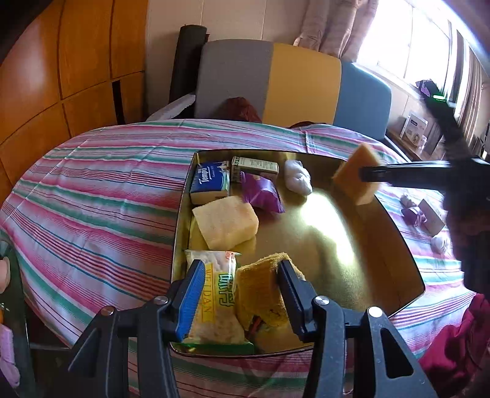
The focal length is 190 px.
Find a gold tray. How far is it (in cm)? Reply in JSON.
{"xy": [351, 250], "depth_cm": 23.2}
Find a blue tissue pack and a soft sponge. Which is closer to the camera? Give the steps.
Blue tissue pack: at (210, 185), depth ≈ 25.1 cm
Soft sponge: at (227, 221), depth ≈ 20.4 cm
Depths: 20.4 < 25.1
Closer: soft sponge
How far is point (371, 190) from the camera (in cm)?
21.0
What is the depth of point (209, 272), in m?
0.165
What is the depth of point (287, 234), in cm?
24.6
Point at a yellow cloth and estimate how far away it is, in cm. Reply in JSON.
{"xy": [257, 293], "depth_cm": 12.4}
